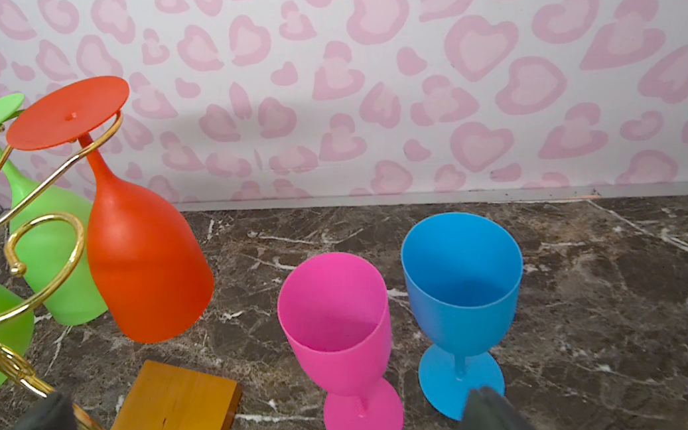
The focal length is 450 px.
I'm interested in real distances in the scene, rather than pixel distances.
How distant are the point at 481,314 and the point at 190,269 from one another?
0.669 ft

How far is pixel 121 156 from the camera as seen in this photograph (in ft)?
2.234

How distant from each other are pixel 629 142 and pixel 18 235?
0.635 meters

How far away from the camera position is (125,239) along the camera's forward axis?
11.03 inches

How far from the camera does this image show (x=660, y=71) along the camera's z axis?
52.5 centimetres

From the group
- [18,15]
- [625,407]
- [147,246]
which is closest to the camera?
[147,246]

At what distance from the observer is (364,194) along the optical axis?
682 mm

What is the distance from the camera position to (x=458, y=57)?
529 mm

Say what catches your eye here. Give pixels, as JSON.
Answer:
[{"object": "wine glass rack", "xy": [171, 429]}]

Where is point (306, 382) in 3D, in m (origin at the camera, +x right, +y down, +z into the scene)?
(-0.044, 0.161, 0.484)

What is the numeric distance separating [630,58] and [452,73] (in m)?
0.174

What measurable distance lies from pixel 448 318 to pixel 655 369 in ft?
0.773

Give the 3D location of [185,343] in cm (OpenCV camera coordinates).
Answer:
(-19.4, 14.4, 53.0)

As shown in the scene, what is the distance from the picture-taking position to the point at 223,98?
593 mm

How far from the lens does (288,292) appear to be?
0.358 m

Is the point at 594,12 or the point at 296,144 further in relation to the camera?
the point at 296,144

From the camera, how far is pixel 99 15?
52.2 centimetres

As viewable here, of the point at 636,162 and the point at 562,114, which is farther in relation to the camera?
the point at 636,162
